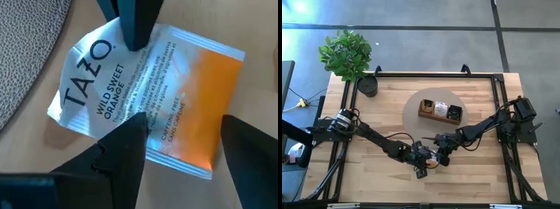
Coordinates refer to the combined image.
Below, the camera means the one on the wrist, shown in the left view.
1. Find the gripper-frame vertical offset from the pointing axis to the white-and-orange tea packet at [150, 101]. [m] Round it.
0.01 metres up
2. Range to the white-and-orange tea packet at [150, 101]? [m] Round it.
0.11 metres
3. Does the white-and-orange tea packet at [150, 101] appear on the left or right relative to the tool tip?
Left
